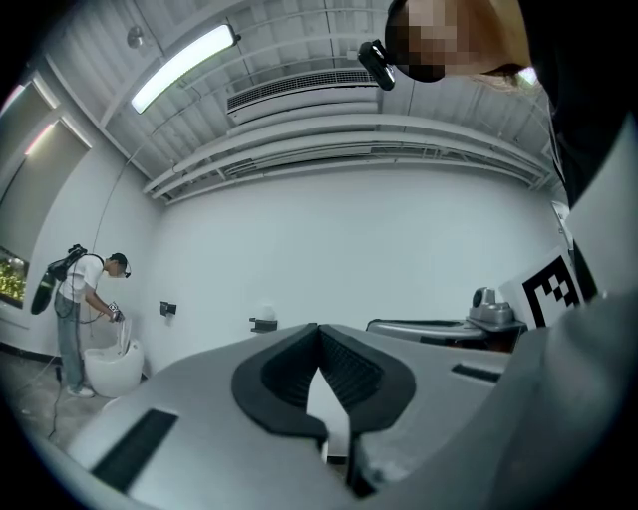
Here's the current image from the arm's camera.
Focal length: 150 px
line length point 263,231 to point 407,182 (meters) ... 1.5
depth order point 320,304 vs point 188,207 - farther ... point 188,207
camera-to-point 432,183 distance (meters) ... 1.2
